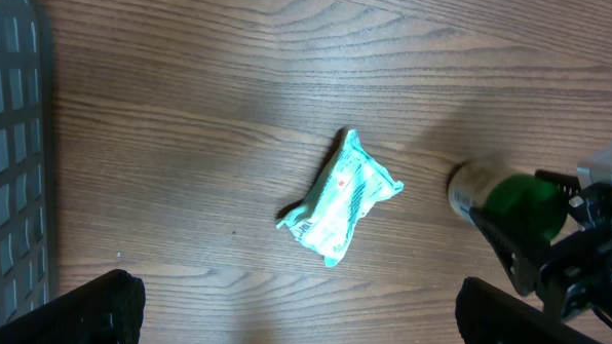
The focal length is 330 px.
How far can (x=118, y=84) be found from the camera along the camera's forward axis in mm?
288

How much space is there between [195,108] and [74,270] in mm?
211

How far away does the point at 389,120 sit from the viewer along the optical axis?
13.21 inches

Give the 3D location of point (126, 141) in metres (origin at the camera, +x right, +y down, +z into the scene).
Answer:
(-0.166, -0.028, 0.303)

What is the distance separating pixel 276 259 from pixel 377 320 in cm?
15.5

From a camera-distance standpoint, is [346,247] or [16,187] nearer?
[16,187]

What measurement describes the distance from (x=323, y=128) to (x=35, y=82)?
235 mm

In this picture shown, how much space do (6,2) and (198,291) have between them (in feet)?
0.956

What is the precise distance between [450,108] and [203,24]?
25.0 centimetres

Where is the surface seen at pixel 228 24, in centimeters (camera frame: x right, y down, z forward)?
(-6.7, -12.9, 28.8)

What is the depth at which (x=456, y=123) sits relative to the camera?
347 mm

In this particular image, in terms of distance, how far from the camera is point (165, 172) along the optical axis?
0.317 metres

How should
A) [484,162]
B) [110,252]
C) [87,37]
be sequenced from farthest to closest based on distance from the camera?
[484,162] > [110,252] > [87,37]

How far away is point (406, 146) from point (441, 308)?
0.220 meters

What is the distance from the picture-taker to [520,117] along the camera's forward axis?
356 mm

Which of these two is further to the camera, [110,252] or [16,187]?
[110,252]

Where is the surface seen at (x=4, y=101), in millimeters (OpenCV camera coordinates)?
(-187, -44, 201)

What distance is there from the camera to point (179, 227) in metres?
0.336

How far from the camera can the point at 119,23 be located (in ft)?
0.902

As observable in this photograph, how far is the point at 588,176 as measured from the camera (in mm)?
205

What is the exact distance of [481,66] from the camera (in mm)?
333

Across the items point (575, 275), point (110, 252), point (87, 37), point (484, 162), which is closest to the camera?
point (575, 275)

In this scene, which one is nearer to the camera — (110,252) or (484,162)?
(110,252)
